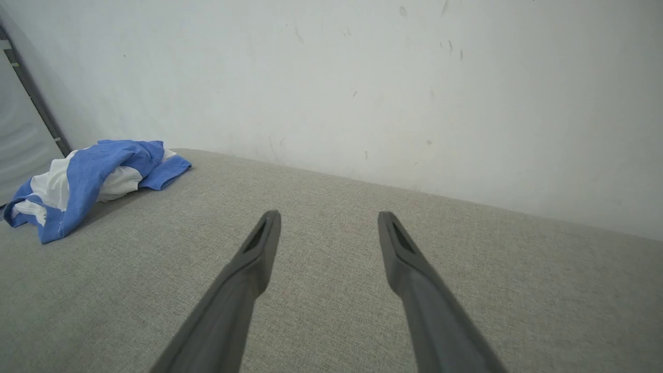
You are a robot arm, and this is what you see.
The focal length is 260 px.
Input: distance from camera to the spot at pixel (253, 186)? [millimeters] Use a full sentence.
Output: Measured from the camera, the spot at pixel (253, 186) is 419mm away.
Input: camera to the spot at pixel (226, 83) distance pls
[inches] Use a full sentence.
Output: The camera sees the spot at pixel (226, 83) at a depth of 24.9in.
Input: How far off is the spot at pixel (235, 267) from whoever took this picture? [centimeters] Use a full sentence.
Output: Along the camera's viewing axis, the spot at pixel (235, 267) is 7.9cm out.
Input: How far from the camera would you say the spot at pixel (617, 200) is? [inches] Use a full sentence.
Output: The distance between the lens and the spot at pixel (617, 200) is 15.3in.
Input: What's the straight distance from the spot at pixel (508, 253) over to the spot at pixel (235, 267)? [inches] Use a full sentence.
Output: Measured in 3D, the distance from the spot at pixel (508, 253) to the spot at pixel (235, 267) is 12.1in.
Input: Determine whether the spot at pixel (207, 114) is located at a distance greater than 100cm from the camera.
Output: no
